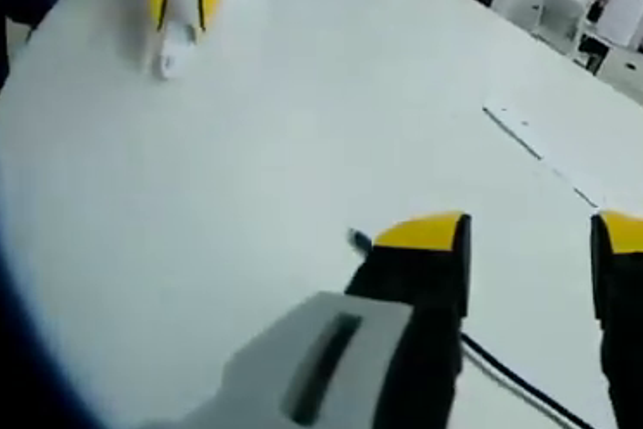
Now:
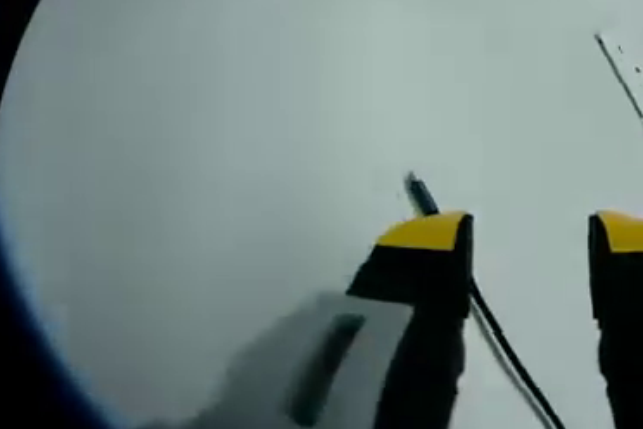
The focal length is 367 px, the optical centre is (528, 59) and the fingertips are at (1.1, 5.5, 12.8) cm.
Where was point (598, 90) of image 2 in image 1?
[495, 151]
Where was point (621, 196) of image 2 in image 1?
[548, 229]
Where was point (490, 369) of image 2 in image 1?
[480, 379]
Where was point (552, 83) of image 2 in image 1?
[452, 149]
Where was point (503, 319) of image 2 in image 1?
[477, 338]
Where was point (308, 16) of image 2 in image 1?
[231, 118]
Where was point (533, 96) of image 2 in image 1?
[438, 160]
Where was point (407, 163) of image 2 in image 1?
[342, 224]
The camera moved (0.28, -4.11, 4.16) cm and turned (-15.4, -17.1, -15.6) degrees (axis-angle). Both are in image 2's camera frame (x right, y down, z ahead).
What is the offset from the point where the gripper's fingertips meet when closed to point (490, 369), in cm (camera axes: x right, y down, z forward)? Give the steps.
Match in image 1: (480, 379)
Lens distortion: too large to triangulate
Depth by eye ~ 13.8 cm
Right of the camera ~ -2.0 cm
Down from the camera ~ 16.1 cm
From the fingertips = (right, down, depth) - fingertips = (-2.0, 16.1, 13.8) - (1.1, 5.5, 12.8) = (-3.1, 10.6, 1.0) cm
Between the fingers? no
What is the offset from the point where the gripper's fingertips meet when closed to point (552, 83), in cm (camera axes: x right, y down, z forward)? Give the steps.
Match in image 1: (452, 149)
Lens distortion: small
Corrected for the turn = (452, 149) rotated by (15.4, 17.1, 15.6) degrees = (555, 40)
Shift in y = 40 - 83 = -43 px
Pixels from centre = 40 - 59 = -19 px
Depth = (focal length * move down - pixels from centre * move ahead) / shift = (367 * (-4.11) - (-19) * 4.16) / (-43) = (-1508.37 - (-79.04)) / (-43) = -1429.33 / (-43) = 33.2 cm
Right of the camera = (x - centre x) * depth / focal length = (552 - 528) * 33.2 / 367 = 2.2 cm
Down from the camera = (y - centre y) * depth / focal length = (83 - 59) * 33.2 / 367 = 2.2 cm
From the fingertips = (right, down, depth) - fingertips = (2.2, 2.2, 33.2) - (1.1, 5.5, 12.8) = (1.1, -3.3, 20.4) cm
Between the fingers? no
